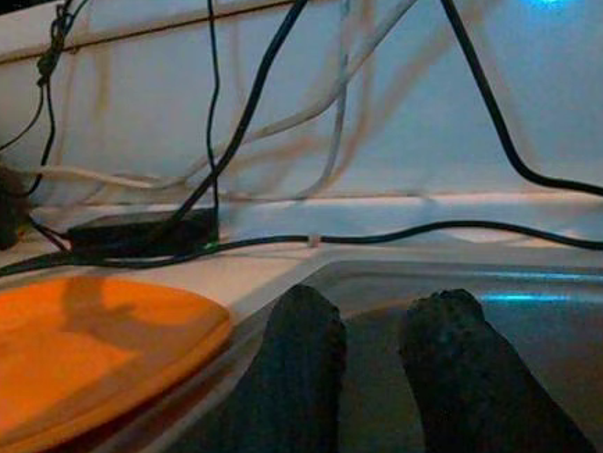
Are the camera and pixel 86,225 separated by more than 100 centimetres?
Answer: no
What's the 3D distance pixel 502,385 to pixel 239,285? No need to be exact. Tell me briefly.
Answer: Close to 35 centimetres.
which is deeper pixel 239,285 or pixel 175,438
Tell me briefly.
Answer: Pixel 239,285 sits farther back.
depth from camera for pixel 502,385
No need to be exact. Tell me briefly.
Answer: Looks like 7 centimetres.
